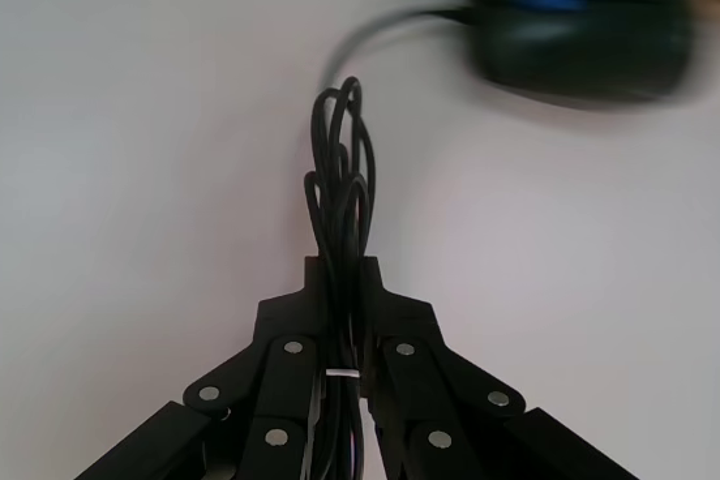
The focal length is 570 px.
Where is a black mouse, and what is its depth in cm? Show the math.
Location: (579, 33)
Edge pixels: (470, 27), (691, 27)
Apparent size = 691 - 470 = 221 px
Physical size: about 8.6 cm
Depth = focal length * physical size / apparent size = 570 * 8.6 / 221 = 22.2 cm
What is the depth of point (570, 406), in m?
0.224
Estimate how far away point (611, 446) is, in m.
0.228
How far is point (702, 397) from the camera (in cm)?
24.1
